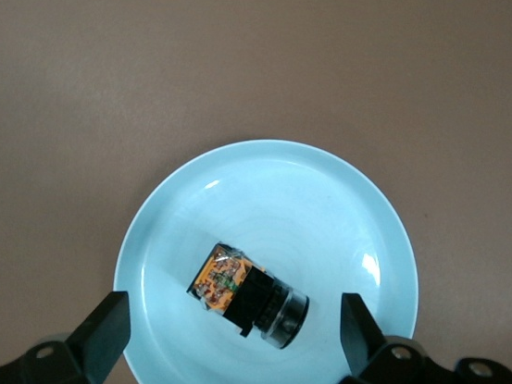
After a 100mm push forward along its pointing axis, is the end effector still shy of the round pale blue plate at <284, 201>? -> Nope
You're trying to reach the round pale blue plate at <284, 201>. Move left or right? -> Right for the round pale blue plate at <284, 201>.
